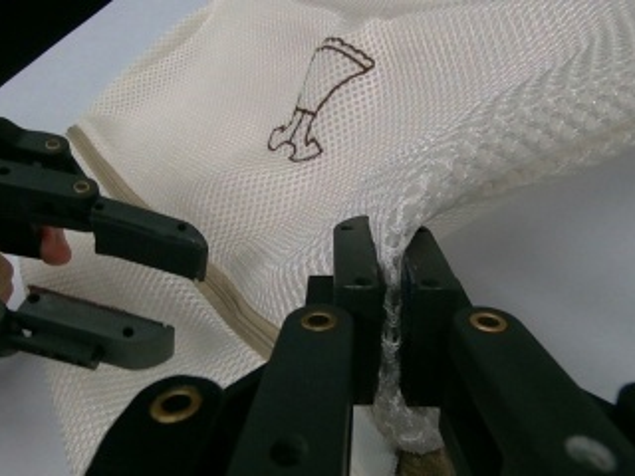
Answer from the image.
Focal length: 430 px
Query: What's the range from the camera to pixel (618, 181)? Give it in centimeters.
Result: 17.6 cm
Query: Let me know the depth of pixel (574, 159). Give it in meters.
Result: 0.119 m
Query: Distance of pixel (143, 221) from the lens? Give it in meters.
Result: 0.154 m
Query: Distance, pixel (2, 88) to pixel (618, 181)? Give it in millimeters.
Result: 564 mm
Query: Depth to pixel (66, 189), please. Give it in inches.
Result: 6.0 in
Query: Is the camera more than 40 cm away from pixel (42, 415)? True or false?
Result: false
